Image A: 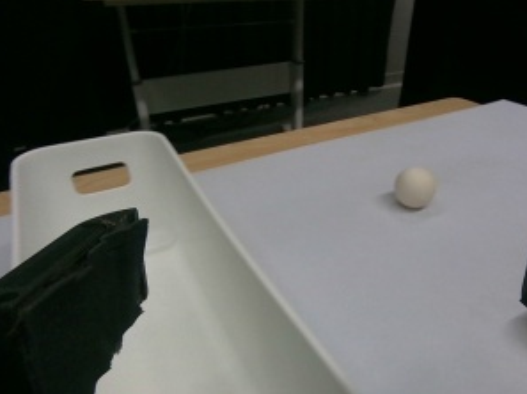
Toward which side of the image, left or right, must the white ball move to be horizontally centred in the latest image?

Left.

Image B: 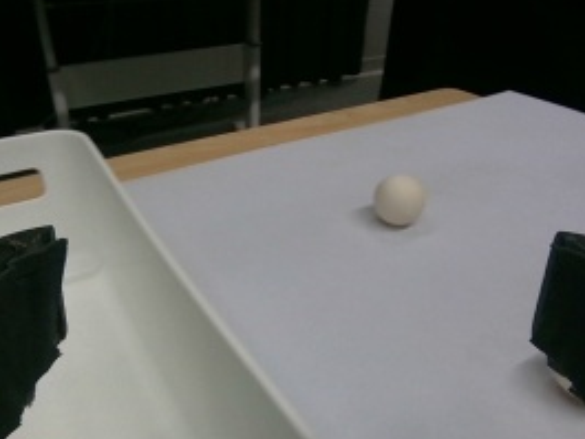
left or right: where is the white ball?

Right.

